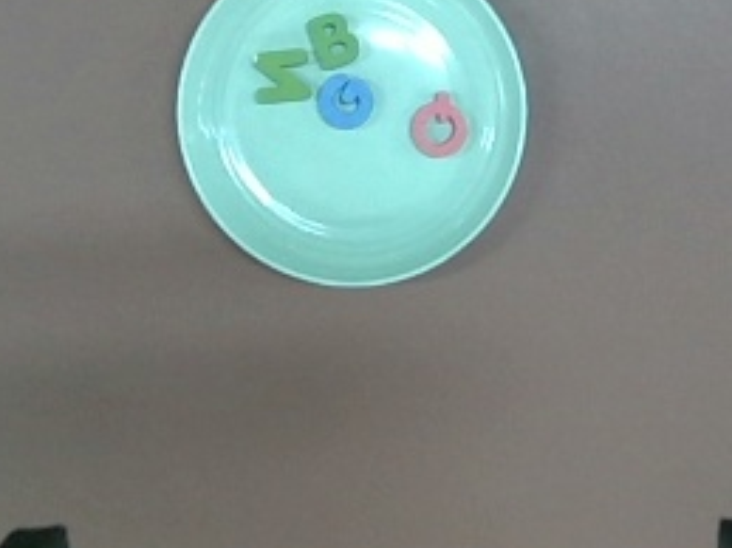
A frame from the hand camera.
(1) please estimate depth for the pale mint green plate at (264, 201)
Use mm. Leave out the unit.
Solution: 645
